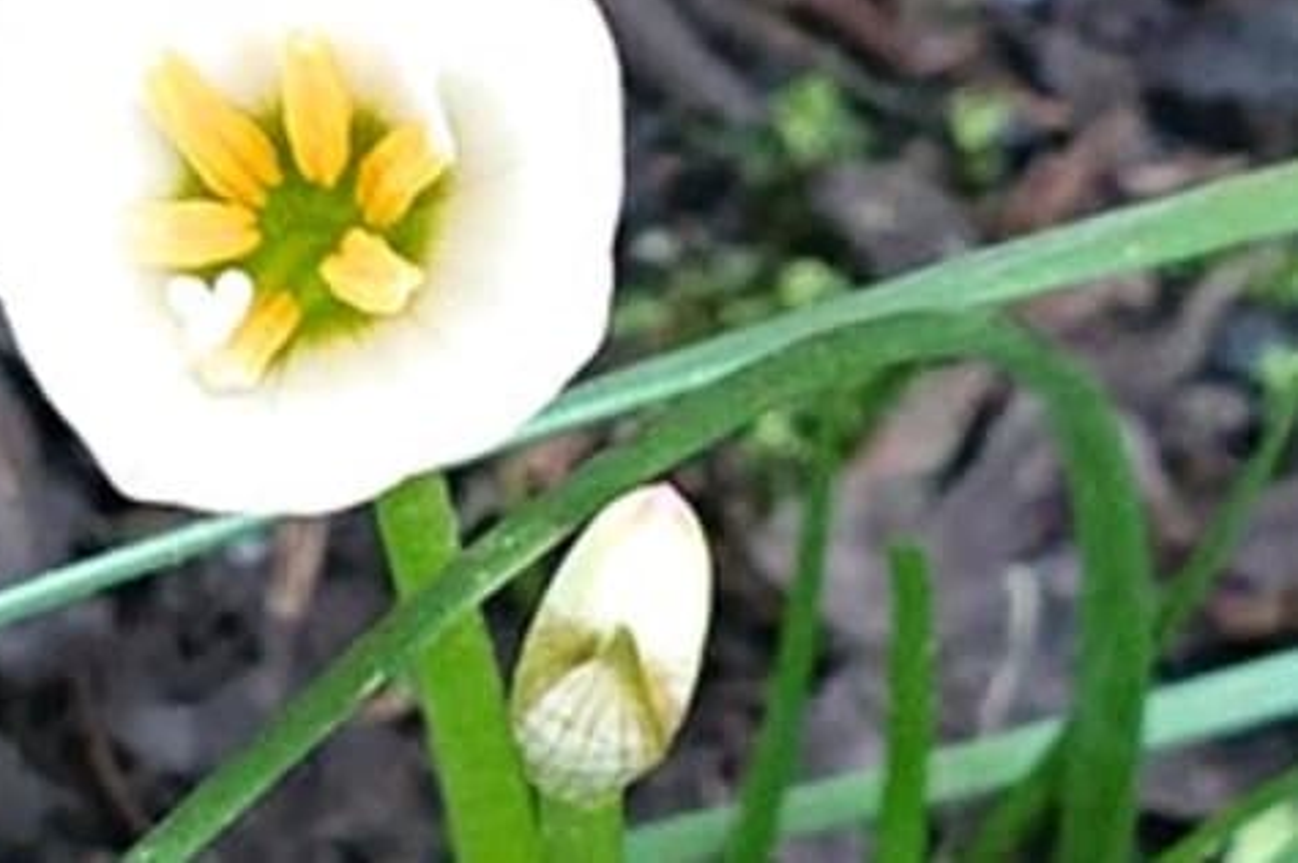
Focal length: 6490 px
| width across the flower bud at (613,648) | 0.9 cm |
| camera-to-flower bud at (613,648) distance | 34.5 cm |
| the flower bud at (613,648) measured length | 1.8 cm |
